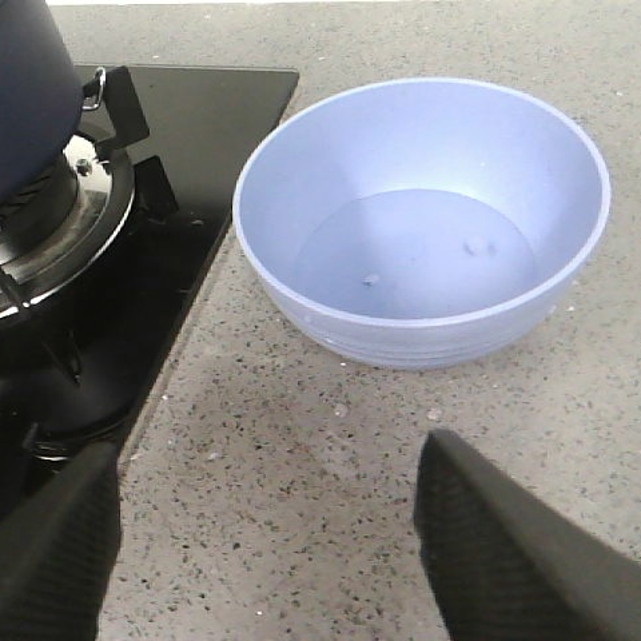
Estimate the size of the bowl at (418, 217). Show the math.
Physical size ≈ 13.9 cm
Edges: (234, 223), (605, 223)
Size in the image = 605 − 234 = 371 px
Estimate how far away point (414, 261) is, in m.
0.325
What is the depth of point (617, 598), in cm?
6.6
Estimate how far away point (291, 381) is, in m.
0.303
